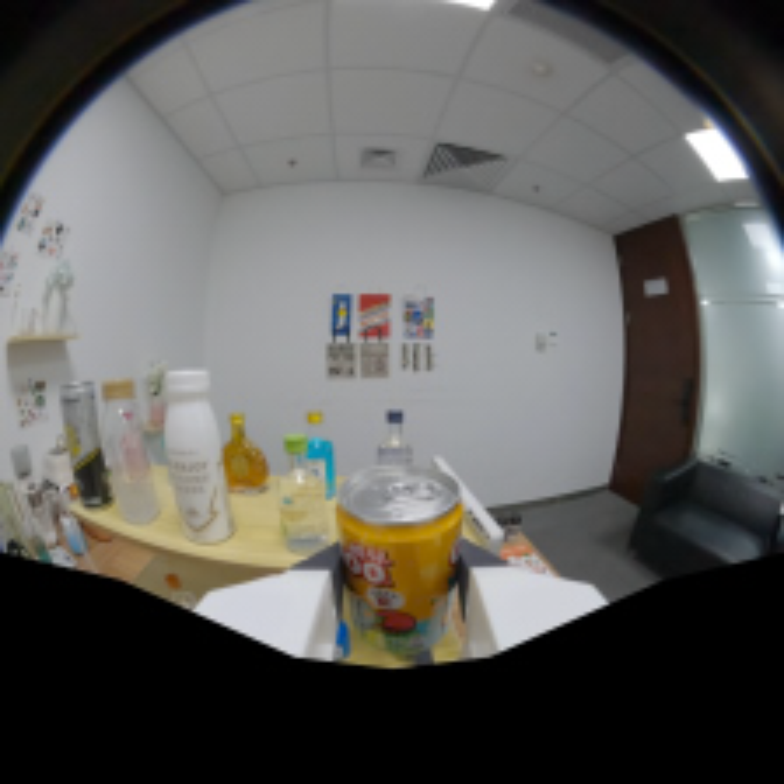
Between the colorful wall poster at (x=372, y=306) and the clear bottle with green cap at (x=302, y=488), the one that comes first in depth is the clear bottle with green cap.
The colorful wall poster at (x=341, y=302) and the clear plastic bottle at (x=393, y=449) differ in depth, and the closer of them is the clear plastic bottle.
